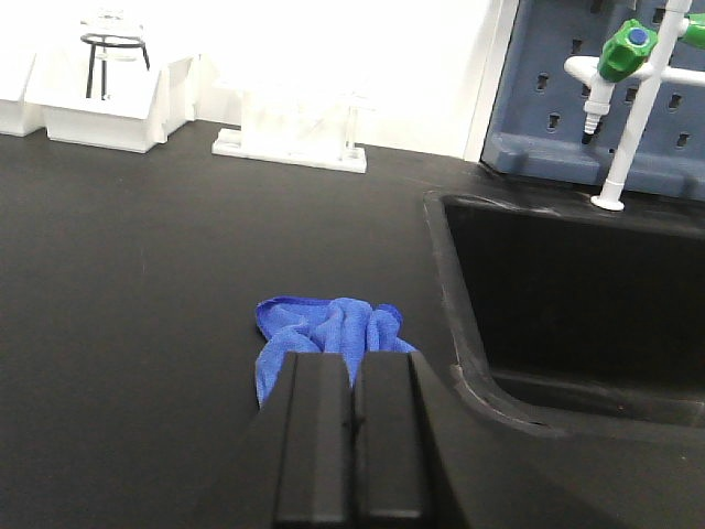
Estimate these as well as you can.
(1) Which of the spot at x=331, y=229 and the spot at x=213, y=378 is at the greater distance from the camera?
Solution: spot at x=331, y=229
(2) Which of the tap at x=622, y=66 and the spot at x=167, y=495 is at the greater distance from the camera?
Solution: tap at x=622, y=66
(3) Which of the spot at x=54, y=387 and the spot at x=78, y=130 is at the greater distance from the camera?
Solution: spot at x=78, y=130
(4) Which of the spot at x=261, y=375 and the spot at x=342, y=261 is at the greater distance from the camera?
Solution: spot at x=342, y=261
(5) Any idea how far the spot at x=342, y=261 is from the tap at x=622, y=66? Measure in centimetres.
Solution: 33.9
